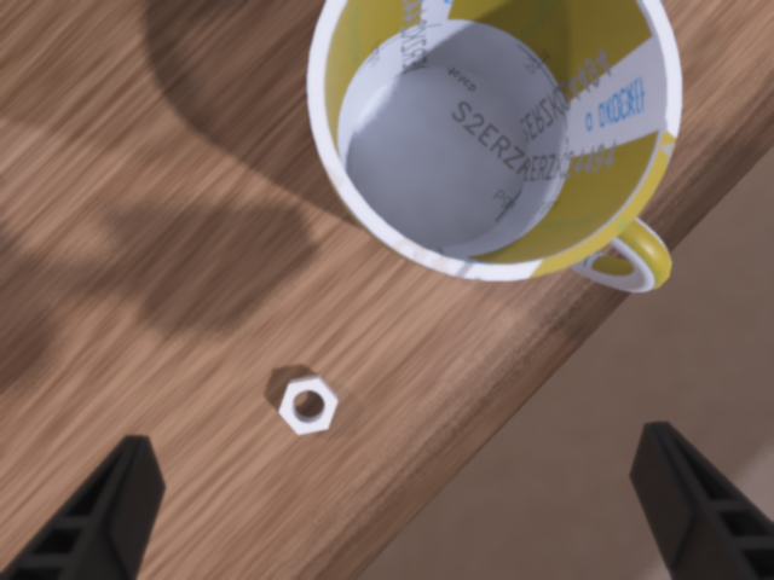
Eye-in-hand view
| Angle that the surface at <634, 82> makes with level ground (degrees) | 87 |
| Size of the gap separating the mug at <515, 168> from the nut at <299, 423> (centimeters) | 5.7 |
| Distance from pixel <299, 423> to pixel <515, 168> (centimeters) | 12.9 |
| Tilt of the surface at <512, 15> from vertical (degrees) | 6 |
